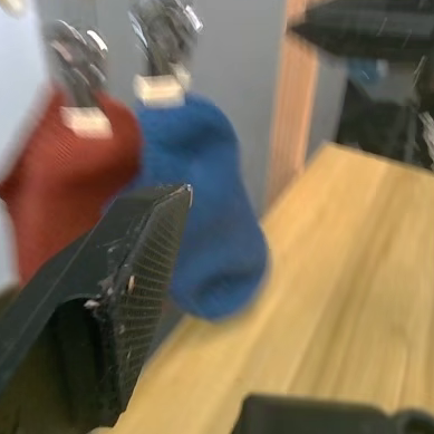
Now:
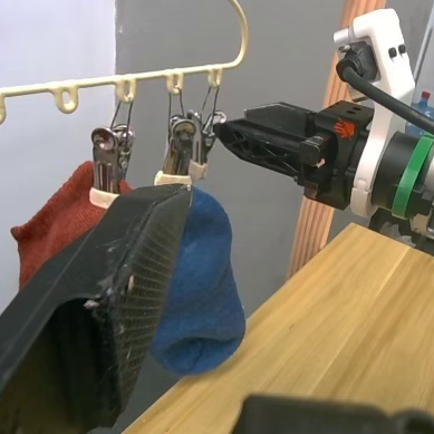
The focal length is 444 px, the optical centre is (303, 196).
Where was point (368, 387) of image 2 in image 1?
[373, 304]
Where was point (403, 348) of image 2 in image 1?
[400, 262]
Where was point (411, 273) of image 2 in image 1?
[393, 189]
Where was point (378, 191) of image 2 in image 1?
moved
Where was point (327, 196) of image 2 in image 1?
moved
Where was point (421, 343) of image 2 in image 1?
[416, 254]
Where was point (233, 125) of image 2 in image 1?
moved
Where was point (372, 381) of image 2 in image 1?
[375, 297]
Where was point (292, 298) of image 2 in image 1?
[279, 227]
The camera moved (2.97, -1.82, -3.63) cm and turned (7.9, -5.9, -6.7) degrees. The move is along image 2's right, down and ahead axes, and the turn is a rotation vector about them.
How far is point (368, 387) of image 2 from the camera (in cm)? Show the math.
Match in image 1: (373, 304)
Lens distortion: small
With the camera's turn undone = (373, 304) rotated by (-7.9, 5.9, 6.7) degrees = (407, 385)
Parallax in x = 407 - 368 = 39 px
Pixels from centre = 407 - 303 = 104 px
Depth = (focal length * move right - pixels from centre * move ahead) / parallax = (444 * 2.97 - 104 * (-3.63)) / 39 = (1318.68 - (-377.52)) / 39 = 1696.2 / 39 = 43.5 cm
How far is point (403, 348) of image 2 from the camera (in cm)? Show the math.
Match in image 1: (400, 262)
Lens distortion: small
With the camera's turn undone = (400, 262) rotated by (-7.9, 5.9, 6.7) degrees = (441, 344)
Parallax in x = 441 - 403 = 38 px
Pixels from centre = 441 - 303 = 138 px
Depth = (focal length * move right - pixels from centre * move ahead) / parallax = (444 * 2.97 - 138 * (-3.63)) / 38 = (1318.68 - (-500.94)) / 38 = 1819.62 / 38 = 47.9 cm
